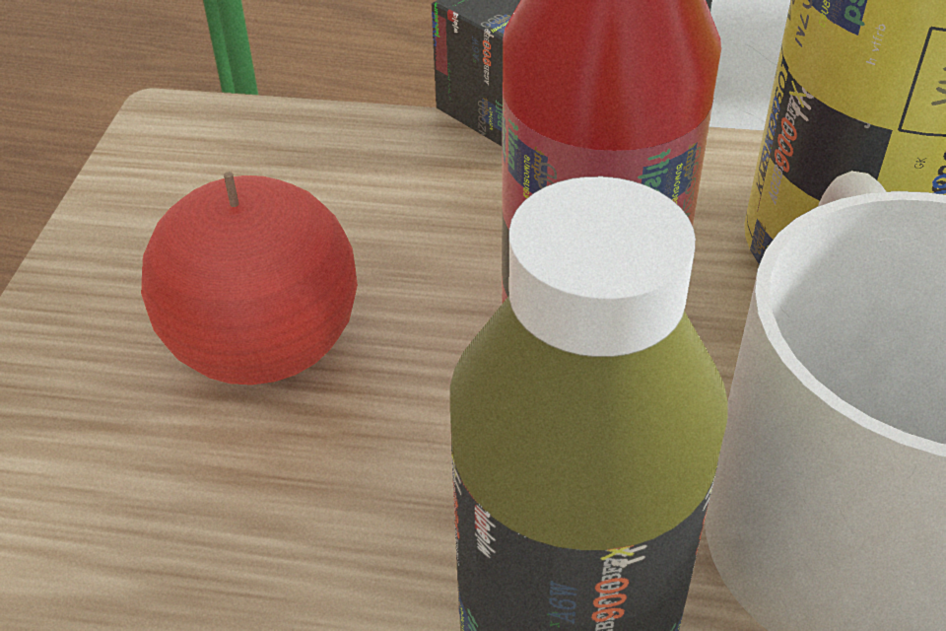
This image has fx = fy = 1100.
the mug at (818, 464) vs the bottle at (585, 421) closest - The bottle
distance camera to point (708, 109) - 27.5 cm
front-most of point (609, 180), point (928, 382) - Point (609, 180)
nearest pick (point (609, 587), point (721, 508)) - Point (609, 587)
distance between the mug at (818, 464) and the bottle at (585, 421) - 6.7 cm
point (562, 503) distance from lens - 18.9 cm
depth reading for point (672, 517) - 19.8 cm
